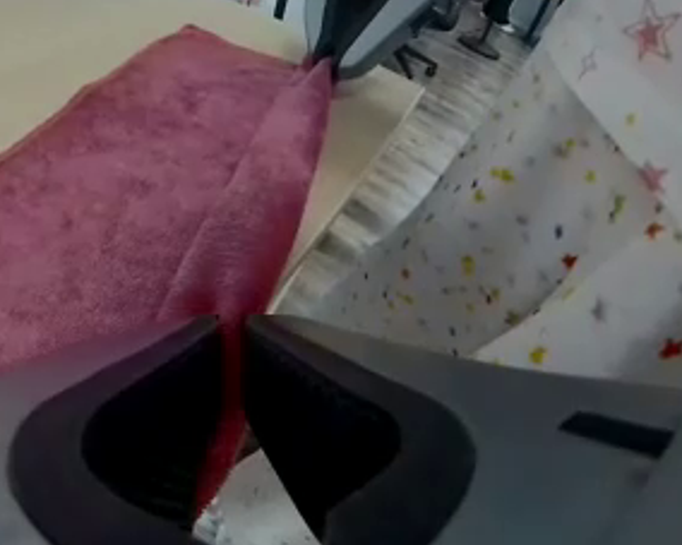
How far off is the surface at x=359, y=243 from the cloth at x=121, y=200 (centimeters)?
Roughly 111.7 cm

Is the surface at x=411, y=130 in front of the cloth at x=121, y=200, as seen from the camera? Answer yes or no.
No

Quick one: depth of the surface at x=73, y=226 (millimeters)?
Roughly 123 mm

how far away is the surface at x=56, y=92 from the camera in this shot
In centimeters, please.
Roughly 15.1 cm

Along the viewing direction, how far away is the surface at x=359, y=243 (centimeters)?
Roughly 124.2 cm

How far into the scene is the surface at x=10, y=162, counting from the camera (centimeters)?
Roughly 12.0 cm

